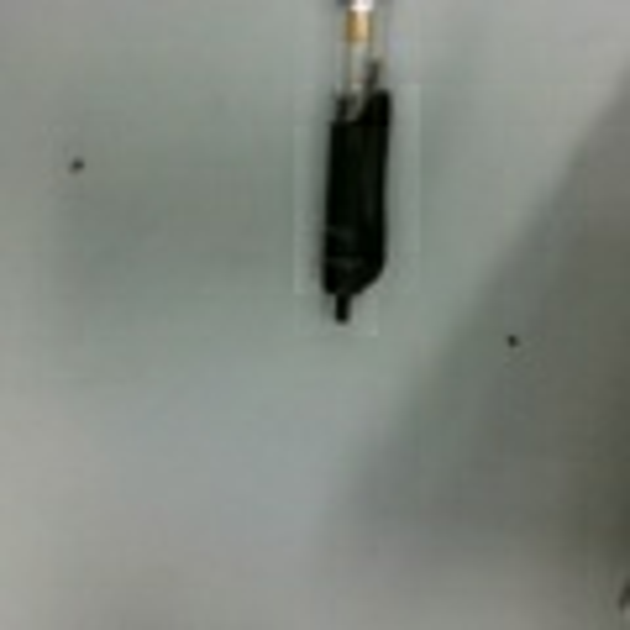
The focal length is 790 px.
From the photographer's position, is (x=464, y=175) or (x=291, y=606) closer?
(x=464, y=175)

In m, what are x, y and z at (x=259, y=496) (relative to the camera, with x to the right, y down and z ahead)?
(-0.024, 0.046, 0.237)

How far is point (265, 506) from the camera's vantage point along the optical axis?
23.8 cm

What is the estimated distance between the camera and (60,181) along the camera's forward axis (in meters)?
0.20

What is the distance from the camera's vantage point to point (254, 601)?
0.25 m

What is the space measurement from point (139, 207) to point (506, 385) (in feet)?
0.37

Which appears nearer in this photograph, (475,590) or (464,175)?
(464,175)

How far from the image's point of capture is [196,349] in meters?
0.22

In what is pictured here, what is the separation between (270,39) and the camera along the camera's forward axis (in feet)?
0.62

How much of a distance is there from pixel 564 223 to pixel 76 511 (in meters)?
0.16

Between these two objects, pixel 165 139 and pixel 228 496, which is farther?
pixel 228 496

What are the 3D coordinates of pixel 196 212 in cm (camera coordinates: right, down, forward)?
(-3.7, -3.3, 20.4)

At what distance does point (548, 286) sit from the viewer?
21.6 centimetres

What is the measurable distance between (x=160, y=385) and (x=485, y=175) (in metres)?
0.10

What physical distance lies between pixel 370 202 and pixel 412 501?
0.10 metres

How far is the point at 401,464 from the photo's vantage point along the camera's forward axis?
235 millimetres

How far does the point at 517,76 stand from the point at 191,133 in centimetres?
8.1

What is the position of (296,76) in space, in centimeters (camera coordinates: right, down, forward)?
(-1.1, -6.4, 19.3)

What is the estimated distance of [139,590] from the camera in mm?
246

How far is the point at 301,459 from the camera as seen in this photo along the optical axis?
23.3 cm
